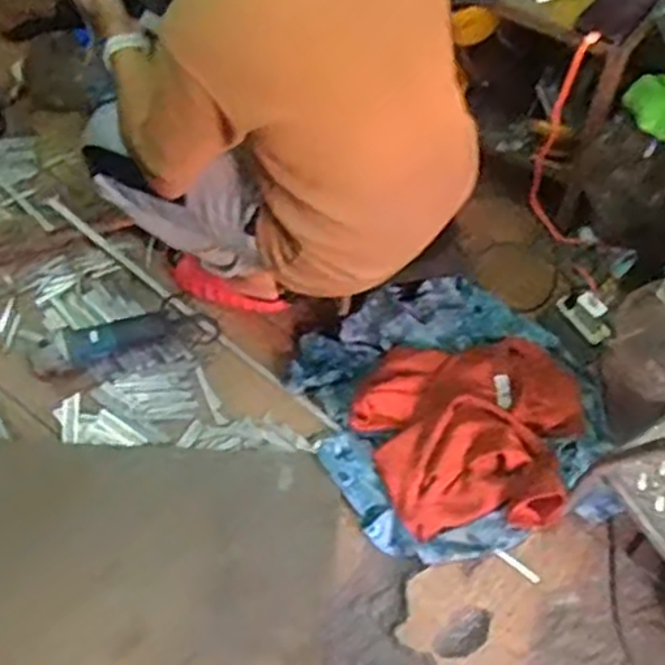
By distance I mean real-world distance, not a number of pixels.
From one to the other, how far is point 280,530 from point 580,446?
19.28 inches

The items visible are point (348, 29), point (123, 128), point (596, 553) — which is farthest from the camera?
point (596, 553)

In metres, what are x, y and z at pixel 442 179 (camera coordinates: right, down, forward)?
(0.162, -0.226, 1.228)

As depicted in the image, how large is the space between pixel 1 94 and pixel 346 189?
91.4 centimetres

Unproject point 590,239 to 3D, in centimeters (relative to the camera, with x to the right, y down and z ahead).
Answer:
(46.4, -16.8, 149.2)

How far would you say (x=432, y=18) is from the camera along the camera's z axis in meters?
1.092

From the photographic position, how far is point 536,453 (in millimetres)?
1308

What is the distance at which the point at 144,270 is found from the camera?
5.131 ft

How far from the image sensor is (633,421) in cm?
129.9

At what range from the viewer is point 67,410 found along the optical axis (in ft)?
4.719

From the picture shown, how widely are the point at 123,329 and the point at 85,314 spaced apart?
0.105 meters

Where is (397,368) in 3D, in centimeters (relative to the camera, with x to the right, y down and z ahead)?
(11.3, 6.3, 146.3)

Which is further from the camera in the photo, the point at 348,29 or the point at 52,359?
the point at 52,359

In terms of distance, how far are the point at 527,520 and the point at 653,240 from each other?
1.737ft

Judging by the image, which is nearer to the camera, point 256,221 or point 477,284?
point 256,221

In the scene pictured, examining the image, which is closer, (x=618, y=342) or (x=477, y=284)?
(x=618, y=342)

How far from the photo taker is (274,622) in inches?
48.04

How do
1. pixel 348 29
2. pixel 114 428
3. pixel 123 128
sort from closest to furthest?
pixel 348 29 → pixel 123 128 → pixel 114 428

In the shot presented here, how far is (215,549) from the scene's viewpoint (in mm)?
1237

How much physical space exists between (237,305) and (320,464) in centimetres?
33.3

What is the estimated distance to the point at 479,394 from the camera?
135.8cm

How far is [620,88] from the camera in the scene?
1.256 meters

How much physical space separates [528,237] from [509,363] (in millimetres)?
253
